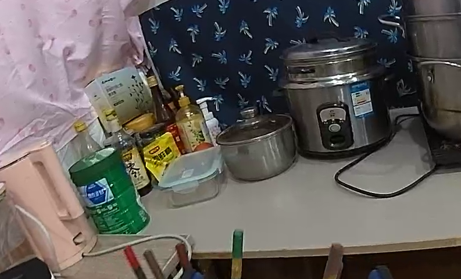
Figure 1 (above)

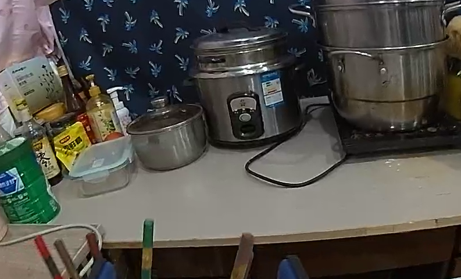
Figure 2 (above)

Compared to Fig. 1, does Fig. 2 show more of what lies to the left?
no
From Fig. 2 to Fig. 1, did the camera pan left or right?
left
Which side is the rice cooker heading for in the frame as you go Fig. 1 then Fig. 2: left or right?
left
